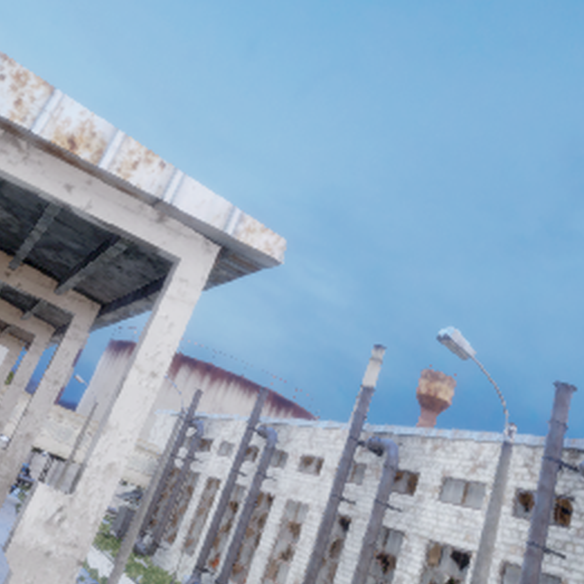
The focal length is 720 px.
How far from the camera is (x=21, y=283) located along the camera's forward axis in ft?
47.6

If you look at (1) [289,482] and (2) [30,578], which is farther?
(1) [289,482]

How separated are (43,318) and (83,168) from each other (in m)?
13.1

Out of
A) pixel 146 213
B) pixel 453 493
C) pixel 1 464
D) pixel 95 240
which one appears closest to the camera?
pixel 146 213

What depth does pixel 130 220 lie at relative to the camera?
27.6 feet

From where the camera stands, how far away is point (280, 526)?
43.1 metres

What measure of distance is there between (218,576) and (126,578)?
5.45 meters

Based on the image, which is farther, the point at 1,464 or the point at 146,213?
the point at 1,464

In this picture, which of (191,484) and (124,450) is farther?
(191,484)

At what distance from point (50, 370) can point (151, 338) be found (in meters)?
7.00

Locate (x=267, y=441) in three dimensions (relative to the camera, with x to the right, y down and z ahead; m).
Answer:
(-1.38, 8.67, 46.00)

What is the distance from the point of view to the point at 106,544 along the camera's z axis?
5585 centimetres

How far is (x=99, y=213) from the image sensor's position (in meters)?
8.25

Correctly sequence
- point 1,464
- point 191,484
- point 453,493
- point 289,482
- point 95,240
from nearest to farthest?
1. point 95,240
2. point 1,464
3. point 289,482
4. point 453,493
5. point 191,484

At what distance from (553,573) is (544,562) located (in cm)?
54

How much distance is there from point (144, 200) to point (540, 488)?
69.4ft

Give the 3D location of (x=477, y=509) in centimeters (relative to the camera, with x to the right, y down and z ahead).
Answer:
(739, 820, 2961)

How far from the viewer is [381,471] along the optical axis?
3631 centimetres

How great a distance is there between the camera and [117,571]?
36.2 m

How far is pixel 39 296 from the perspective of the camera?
14616 millimetres

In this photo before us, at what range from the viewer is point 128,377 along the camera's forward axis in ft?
27.0

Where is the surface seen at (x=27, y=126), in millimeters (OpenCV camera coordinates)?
(-2820, -1828, 7613)

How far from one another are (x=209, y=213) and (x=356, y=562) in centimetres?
2992
